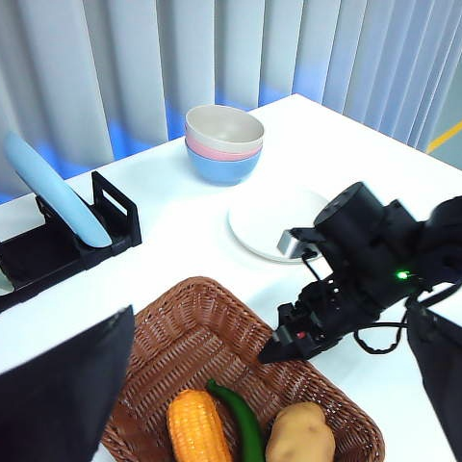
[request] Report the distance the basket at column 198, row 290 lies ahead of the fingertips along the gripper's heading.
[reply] 0.380 m along the approach axis.
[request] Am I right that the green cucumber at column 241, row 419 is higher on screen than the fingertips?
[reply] No.
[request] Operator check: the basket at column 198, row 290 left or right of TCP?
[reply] Left!
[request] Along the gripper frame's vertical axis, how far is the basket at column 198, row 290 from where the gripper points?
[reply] Move 0.193 m down.
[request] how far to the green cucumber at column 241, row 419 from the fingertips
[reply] Estimated at 0.396 m.
